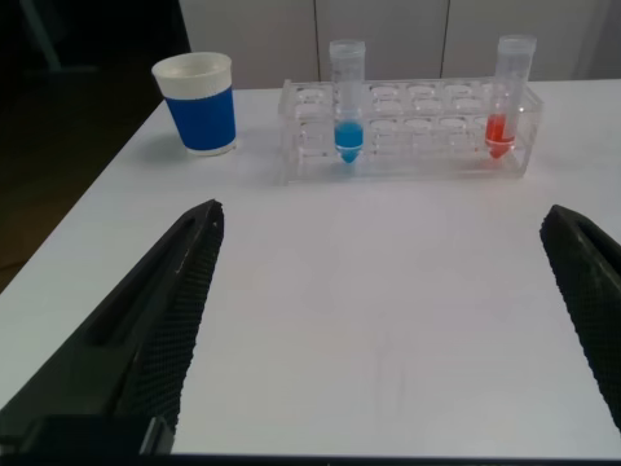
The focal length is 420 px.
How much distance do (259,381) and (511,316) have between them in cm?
17.2

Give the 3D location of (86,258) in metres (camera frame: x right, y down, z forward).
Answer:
(-0.184, 0.021, 0.359)

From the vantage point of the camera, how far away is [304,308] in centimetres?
29.6

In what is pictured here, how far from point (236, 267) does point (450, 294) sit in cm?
16.5

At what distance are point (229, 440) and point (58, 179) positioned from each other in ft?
6.963

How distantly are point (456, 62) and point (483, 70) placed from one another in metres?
0.096

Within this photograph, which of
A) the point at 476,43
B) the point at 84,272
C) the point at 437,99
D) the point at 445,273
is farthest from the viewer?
the point at 476,43

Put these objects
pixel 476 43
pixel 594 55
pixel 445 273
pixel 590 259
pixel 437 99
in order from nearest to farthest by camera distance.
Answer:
1. pixel 590 259
2. pixel 445 273
3. pixel 437 99
4. pixel 594 55
5. pixel 476 43

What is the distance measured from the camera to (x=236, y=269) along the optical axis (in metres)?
0.332

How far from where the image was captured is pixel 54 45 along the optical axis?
10.230ft

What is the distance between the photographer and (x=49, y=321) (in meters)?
0.310

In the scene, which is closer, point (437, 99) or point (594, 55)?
point (437, 99)

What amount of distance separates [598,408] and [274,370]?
7.40 inches

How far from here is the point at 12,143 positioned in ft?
7.587

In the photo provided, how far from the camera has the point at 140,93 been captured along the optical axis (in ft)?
8.867

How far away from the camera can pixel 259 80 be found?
1276 millimetres

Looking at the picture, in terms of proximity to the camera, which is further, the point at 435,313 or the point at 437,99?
the point at 437,99

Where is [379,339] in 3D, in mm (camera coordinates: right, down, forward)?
(45, 69, 270)

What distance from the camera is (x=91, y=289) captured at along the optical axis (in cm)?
33.0

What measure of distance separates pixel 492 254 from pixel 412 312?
0.090 meters

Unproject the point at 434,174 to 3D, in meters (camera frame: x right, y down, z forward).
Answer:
(0.124, -0.059, 0.410)

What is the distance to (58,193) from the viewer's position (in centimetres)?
191.9

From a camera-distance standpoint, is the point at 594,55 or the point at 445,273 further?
the point at 594,55
